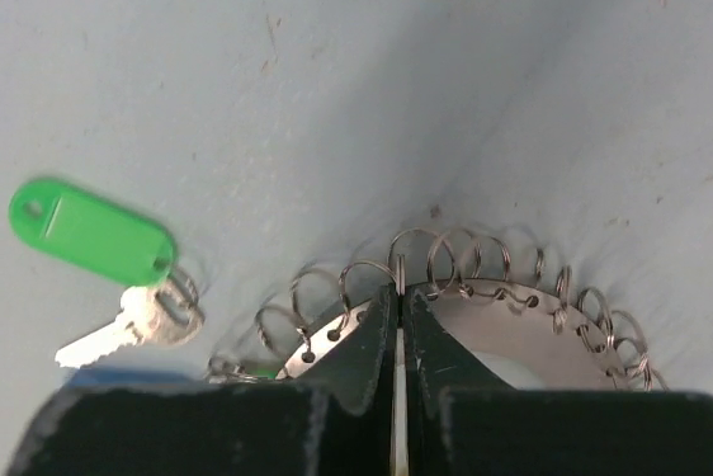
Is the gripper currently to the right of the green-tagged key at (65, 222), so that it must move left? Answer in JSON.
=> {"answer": true}
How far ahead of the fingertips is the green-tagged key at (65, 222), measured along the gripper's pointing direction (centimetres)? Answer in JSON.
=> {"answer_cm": 1.6}
